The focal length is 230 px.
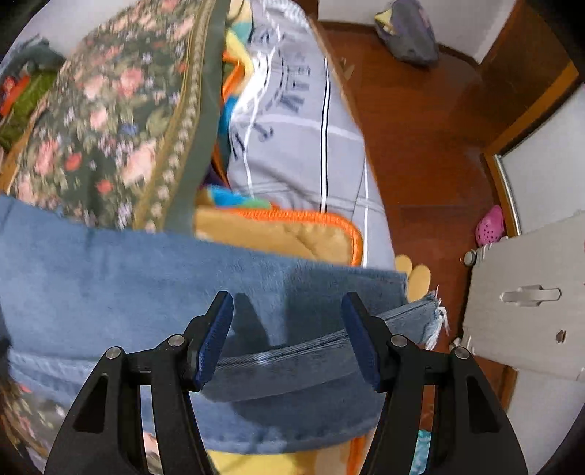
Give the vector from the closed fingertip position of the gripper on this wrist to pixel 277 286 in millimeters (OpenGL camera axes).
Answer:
(-6, 11, -3)

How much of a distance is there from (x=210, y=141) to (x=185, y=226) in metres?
0.093

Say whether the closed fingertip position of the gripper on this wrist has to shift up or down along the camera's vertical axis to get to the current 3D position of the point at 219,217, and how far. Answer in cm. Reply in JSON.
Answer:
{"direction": "up", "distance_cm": 5.5}

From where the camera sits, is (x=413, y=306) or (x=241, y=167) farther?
(x=241, y=167)

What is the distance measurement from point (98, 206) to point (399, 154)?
87.7cm

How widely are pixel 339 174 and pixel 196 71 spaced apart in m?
0.216

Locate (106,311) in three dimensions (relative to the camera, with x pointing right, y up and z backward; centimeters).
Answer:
(-13.7, -5.2, -12.5)

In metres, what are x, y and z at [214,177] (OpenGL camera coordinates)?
(-0.062, 0.057, -0.185)

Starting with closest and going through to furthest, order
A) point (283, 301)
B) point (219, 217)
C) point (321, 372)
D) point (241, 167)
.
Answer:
1. point (321, 372)
2. point (283, 301)
3. point (219, 217)
4. point (241, 167)

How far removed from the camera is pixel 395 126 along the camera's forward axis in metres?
0.743

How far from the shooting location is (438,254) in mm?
655

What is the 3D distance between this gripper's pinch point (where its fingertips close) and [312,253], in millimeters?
58

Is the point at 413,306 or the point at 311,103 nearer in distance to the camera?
the point at 413,306

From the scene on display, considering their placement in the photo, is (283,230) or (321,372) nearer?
(321,372)

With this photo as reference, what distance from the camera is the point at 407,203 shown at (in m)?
0.689

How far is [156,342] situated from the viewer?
0.123 metres

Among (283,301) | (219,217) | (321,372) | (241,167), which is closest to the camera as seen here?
(321,372)

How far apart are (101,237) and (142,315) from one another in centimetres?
8.0

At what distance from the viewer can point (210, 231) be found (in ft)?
0.505

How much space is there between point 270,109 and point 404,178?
67.3cm

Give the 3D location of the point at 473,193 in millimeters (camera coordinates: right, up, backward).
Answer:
(769, 204, -676)

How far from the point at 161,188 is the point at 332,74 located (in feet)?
0.763

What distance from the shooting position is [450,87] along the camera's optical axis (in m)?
0.796

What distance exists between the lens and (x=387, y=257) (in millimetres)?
194

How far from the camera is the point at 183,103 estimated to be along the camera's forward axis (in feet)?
0.672

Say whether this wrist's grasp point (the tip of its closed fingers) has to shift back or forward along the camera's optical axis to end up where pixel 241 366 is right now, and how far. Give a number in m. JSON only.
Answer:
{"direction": "back", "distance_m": 0.033}

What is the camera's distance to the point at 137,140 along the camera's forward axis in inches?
7.87
